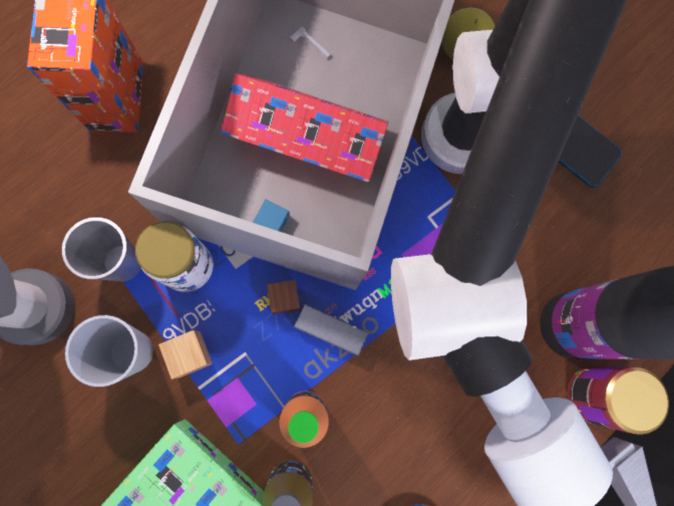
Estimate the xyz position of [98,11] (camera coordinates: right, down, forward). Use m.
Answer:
(-0.260, -0.264, 0.647)

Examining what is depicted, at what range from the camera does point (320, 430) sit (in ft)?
2.004

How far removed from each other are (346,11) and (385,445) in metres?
0.592

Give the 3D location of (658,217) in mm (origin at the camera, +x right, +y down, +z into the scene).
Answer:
(451, -50, 811)

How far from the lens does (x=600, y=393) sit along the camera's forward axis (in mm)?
672

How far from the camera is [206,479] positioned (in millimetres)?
666

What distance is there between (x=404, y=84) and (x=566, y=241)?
313mm

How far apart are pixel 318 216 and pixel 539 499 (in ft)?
1.476

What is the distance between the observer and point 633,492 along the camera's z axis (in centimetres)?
48.3

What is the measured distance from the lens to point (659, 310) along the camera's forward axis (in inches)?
20.75

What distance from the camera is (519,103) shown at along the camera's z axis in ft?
1.326

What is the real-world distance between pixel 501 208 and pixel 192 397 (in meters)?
0.489

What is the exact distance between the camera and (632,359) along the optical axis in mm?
774

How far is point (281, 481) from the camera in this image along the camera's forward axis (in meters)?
0.626

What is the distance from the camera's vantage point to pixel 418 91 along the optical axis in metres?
0.644

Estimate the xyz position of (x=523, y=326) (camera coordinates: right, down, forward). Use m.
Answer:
(0.142, 0.056, 0.445)

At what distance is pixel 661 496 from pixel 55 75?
0.897 metres
